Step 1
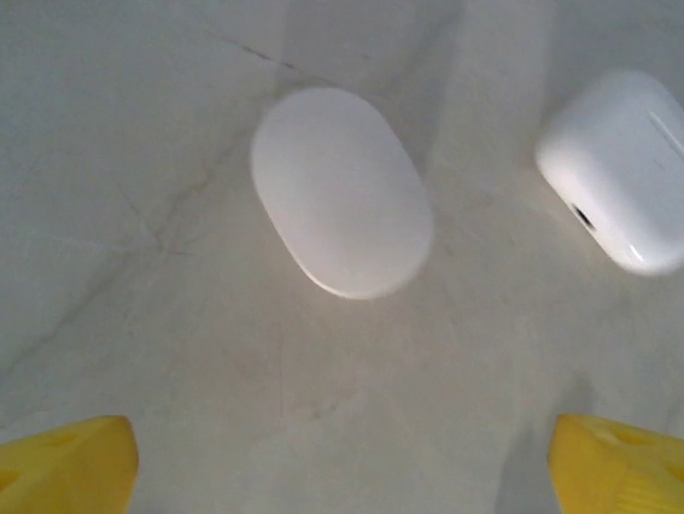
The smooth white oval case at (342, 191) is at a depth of 125 millimeters.
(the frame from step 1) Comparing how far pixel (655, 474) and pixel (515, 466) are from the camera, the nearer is pixel (655, 474).
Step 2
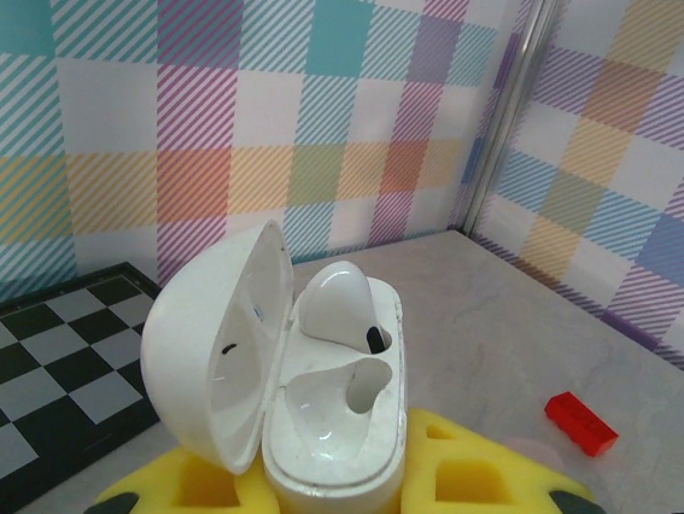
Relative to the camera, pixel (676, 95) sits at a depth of 660 millimeters.
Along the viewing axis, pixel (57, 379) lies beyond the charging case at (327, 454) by 311 millimeters.
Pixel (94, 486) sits 346 millimeters from the camera.
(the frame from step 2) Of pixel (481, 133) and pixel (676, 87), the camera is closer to pixel (676, 87).
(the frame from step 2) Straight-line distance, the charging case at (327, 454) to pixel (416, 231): 827 millimeters.
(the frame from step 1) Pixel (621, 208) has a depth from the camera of 139 millimeters.
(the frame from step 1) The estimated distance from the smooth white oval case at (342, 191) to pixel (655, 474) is 88 millimeters.
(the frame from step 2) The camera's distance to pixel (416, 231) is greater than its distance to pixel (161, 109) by 391 millimeters.
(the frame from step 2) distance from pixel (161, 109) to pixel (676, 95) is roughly 679 millimeters
